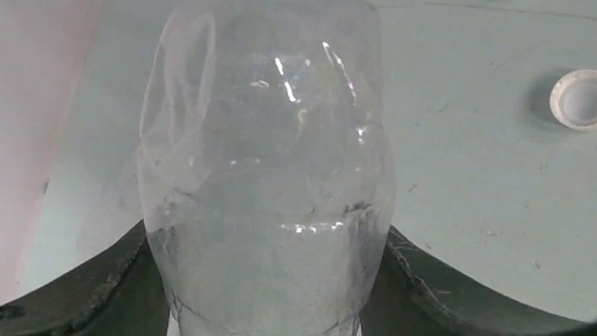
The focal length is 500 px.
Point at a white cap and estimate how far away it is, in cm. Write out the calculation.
Position in the image: (583, 93)
Edges: (584, 70), (584, 130)
Apparent span = 130 - 70 = 60 px
Actual span: about 3.2 cm
Distance from the camera = focal length * actual span / apparent span = 500 * 3.2 / 60 = 26.7 cm
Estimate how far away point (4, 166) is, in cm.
61.4
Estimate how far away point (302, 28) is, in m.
0.085
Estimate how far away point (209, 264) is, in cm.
8.9
